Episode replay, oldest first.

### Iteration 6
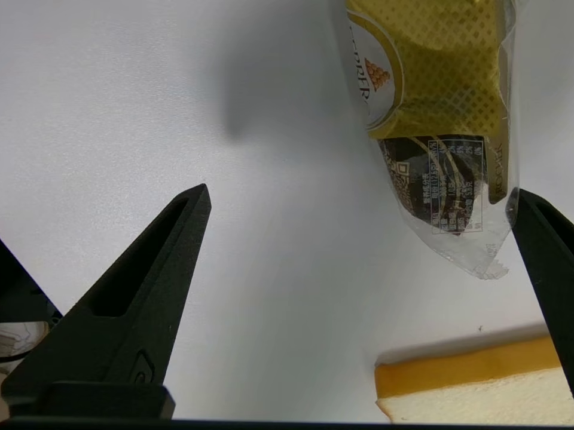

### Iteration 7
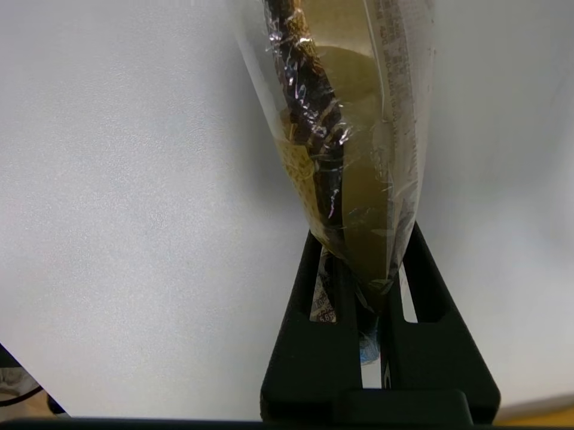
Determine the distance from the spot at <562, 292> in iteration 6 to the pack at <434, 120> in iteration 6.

Straight line: 55 millimetres.

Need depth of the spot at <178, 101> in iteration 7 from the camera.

That's 120 millimetres.

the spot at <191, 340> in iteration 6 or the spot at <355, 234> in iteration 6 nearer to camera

The spot at <355, 234> in iteration 6.

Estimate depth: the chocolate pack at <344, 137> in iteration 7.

It's roughly 74 millimetres from the lens.

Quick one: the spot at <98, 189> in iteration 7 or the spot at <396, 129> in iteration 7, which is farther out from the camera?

The spot at <98, 189> in iteration 7 lies farther out.

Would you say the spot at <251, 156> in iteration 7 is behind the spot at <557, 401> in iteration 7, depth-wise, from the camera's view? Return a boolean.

False

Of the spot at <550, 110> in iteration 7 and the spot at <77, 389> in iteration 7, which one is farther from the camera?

The spot at <77, 389> in iteration 7 is farther.

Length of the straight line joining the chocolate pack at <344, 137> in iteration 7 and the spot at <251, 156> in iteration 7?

Just about 56 millimetres.

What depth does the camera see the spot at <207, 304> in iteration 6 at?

Somewhere near 190 millimetres.

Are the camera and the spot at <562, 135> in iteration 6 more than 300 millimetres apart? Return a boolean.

False

